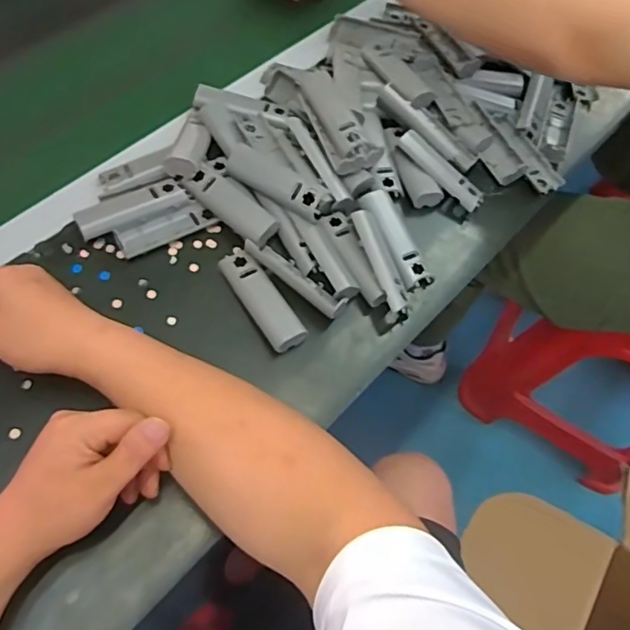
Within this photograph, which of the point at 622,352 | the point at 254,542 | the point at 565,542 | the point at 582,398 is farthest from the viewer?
the point at 582,398

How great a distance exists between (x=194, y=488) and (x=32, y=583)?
0.410ft

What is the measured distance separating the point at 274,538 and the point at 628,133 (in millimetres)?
955

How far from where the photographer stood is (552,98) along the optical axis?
714 millimetres

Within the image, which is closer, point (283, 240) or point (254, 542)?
point (254, 542)

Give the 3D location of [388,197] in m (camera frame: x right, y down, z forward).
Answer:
(0.073, -0.120, 0.594)

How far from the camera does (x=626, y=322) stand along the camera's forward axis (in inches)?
34.58

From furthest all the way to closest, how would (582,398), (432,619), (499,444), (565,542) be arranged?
(582,398) → (499,444) → (565,542) → (432,619)

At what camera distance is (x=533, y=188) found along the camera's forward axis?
0.65 m

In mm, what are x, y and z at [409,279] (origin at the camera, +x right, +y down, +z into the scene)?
(87, -34, 548)

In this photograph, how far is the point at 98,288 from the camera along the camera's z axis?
503 mm

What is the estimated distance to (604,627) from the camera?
1.30 metres

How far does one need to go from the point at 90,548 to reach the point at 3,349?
0.16 m

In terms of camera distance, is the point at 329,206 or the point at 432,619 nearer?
the point at 432,619

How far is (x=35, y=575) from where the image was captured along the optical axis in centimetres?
38.2

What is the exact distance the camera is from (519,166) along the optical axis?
0.64m

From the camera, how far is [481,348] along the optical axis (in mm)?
1438

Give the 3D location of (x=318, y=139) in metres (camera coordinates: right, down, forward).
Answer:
(0.003, -0.177, 0.582)

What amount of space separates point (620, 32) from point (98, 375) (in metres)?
0.54

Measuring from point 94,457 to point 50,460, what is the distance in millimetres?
27

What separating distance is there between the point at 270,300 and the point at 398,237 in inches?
5.93

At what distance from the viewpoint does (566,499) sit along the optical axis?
3.723ft
